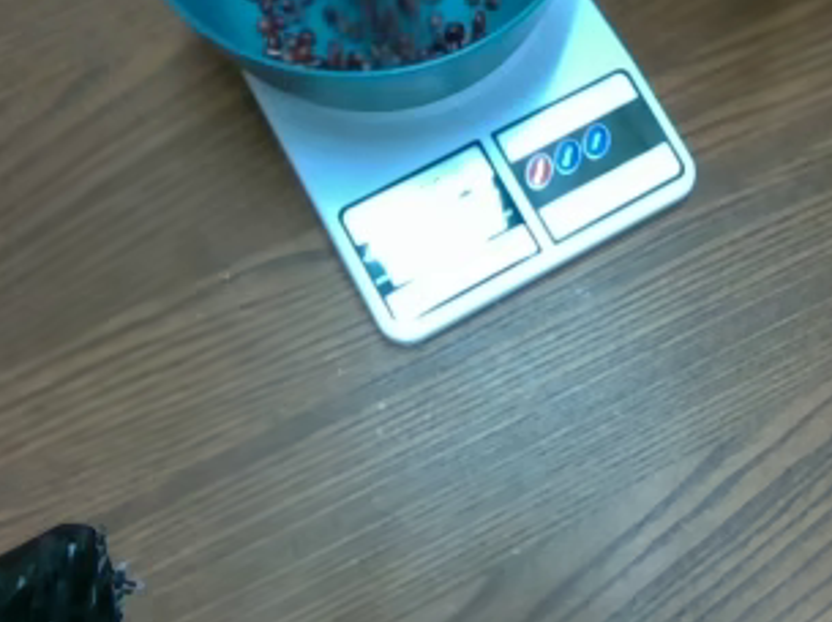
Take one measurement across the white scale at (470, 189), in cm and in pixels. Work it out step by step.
True size ≈ 15.0 cm
Edge pixels: (321, 216), (625, 55)
Size in the image = √((625 - 321)² + (216 - 55)²) = 344 px
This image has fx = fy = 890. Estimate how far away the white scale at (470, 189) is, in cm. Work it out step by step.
Distance from the camera = focal length × true size / size in the image = 890 × 15.0 / 344 = 38.8 cm
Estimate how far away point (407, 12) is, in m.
0.379
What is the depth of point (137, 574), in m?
0.340
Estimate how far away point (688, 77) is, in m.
0.418
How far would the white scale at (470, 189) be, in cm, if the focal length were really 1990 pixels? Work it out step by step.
Distance from the camera = focal length × true size / size in the image = 1990 × 15.0 / 344 = 86.8 cm
